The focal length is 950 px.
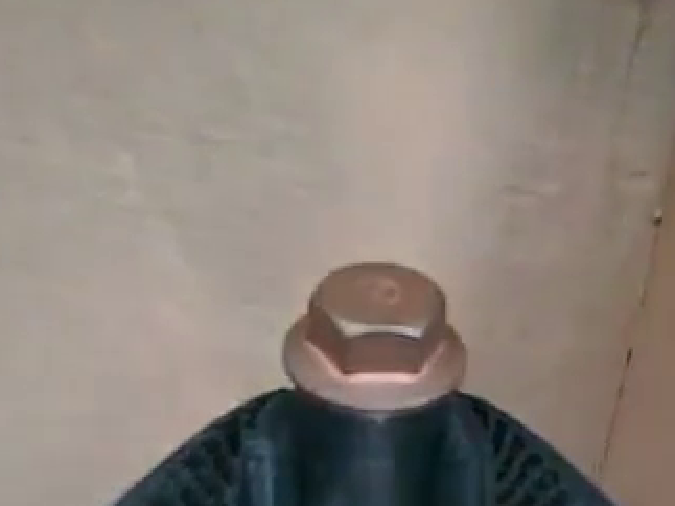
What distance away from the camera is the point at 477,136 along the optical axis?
0.576ft

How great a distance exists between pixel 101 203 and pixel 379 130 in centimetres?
5.3

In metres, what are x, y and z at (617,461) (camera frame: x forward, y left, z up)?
(0.162, -0.048, -0.036)

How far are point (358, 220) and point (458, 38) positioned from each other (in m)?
0.039

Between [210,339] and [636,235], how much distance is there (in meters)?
0.081

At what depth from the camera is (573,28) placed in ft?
0.568

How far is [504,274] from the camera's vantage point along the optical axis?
174 millimetres

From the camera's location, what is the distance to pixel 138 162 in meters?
0.183

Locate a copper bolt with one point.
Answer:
(373, 331)

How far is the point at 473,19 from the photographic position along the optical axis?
17.6 centimetres

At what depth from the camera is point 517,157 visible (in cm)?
17.4

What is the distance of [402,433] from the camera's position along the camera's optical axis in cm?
11.1

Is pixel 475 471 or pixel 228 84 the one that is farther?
pixel 228 84

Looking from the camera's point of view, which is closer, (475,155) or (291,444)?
(291,444)

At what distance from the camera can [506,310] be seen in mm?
174

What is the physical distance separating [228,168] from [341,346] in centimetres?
8.0

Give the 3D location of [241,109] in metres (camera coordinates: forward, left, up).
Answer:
(0.181, 0.018, 0.027)

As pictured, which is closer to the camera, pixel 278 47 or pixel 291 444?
pixel 291 444
